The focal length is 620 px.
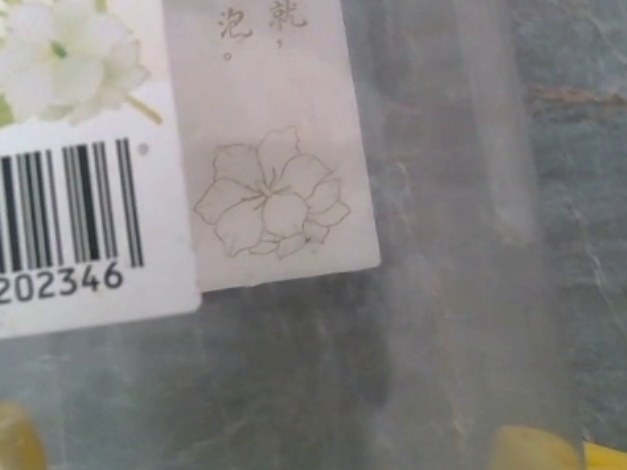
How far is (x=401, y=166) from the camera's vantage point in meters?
0.138

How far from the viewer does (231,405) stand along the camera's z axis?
0.430 feet

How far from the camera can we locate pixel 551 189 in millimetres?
140

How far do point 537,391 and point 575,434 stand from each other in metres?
0.011

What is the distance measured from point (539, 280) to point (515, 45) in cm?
5.6

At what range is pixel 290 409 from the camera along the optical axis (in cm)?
13.0

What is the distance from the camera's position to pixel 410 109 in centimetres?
14.1

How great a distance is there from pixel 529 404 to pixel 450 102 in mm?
68

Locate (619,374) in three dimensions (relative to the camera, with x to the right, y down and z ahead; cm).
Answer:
(6.3, 2.9, 13.1)

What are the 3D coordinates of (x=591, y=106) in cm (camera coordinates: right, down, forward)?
(6.3, -2.9, 14.3)

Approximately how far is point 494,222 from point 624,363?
39 millimetres

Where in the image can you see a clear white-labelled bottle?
[241,160]

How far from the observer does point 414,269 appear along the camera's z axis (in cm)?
13.2

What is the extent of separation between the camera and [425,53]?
14.5 cm

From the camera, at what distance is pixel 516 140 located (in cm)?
14.3
